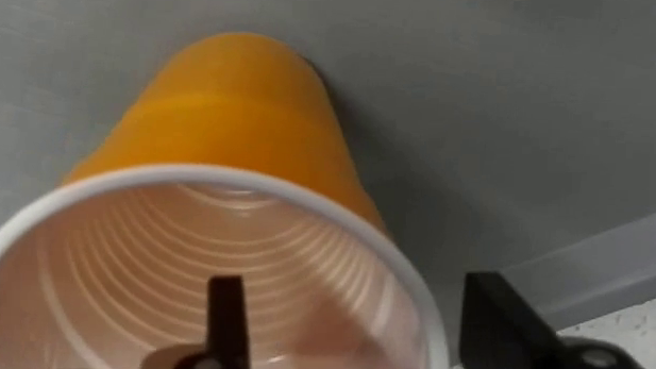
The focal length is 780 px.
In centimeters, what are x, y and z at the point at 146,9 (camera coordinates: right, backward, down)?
(-5.4, -23.0, -5.2)

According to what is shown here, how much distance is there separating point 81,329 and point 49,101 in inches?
3.59

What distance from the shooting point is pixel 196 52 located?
21.8cm

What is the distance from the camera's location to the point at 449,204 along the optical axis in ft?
0.871

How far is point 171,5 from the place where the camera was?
229 millimetres

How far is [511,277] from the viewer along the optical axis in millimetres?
277

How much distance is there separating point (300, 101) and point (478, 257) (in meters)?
0.115

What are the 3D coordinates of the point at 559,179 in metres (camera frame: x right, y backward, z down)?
(0.073, -0.263, -0.001)

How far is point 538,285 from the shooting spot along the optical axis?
275mm

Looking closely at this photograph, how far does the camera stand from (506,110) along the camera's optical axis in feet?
0.822

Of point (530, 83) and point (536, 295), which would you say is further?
point (536, 295)

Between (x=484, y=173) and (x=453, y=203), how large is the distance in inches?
0.54

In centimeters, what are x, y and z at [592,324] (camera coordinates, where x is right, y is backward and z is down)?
(9.5, -29.6, 5.2)

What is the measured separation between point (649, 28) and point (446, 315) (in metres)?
0.113

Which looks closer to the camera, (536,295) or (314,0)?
(314,0)

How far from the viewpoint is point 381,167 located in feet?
0.845

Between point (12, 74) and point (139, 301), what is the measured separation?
9.2cm

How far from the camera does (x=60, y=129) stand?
0.246m

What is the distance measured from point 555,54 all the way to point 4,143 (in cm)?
17.4

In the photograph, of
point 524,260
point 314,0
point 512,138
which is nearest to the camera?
point 314,0

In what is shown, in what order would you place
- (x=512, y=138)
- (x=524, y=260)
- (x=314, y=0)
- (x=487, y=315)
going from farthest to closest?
(x=524, y=260) > (x=512, y=138) > (x=314, y=0) > (x=487, y=315)

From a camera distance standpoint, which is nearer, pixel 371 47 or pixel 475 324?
pixel 475 324

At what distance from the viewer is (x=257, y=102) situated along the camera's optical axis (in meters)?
0.167
